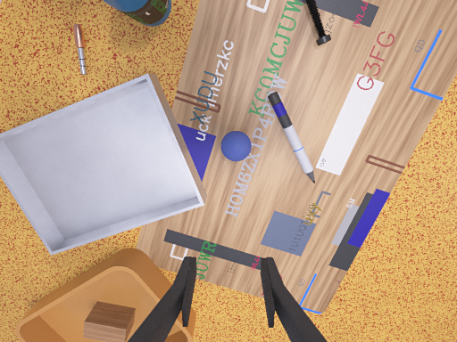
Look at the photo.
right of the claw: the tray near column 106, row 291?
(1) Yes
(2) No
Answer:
2
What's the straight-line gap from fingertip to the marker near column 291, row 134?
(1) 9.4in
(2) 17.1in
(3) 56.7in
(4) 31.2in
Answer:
1
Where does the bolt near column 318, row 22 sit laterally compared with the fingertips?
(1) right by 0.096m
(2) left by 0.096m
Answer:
1
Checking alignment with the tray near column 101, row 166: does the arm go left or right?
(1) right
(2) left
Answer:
2
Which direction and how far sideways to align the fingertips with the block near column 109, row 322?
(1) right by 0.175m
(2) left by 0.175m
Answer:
2
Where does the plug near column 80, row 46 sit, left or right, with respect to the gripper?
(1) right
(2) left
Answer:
2
